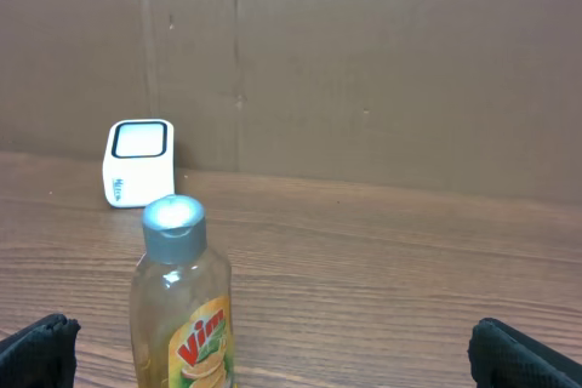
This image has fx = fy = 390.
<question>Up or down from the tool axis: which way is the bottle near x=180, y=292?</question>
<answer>Down</answer>
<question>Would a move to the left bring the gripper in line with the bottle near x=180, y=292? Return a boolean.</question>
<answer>True</answer>
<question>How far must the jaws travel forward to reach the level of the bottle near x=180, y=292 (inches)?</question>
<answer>3.4in</answer>
